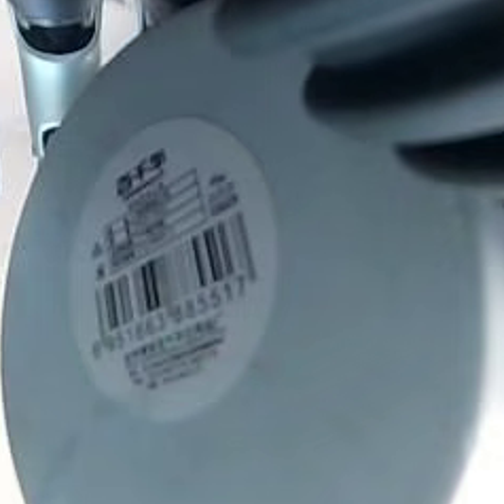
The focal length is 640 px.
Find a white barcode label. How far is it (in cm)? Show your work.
Position in the image: (174, 244)
Edge pixels: (166, 124), (181, 418)
Size in the image = √((181 − 166)² + (418 − 124)²) = 294 px
True size ≈ 4.1 cm
Distance from the camera = focal length × true size ÷ size in the image = 640 × 4.1 ÷ 294 = 8.9 cm
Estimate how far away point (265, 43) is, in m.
0.064
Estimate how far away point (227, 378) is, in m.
0.080
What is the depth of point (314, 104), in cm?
6.8
